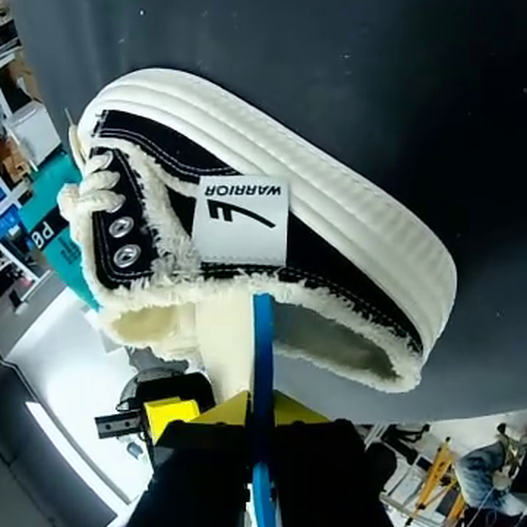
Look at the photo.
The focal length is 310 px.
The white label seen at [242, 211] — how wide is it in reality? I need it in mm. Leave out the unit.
32
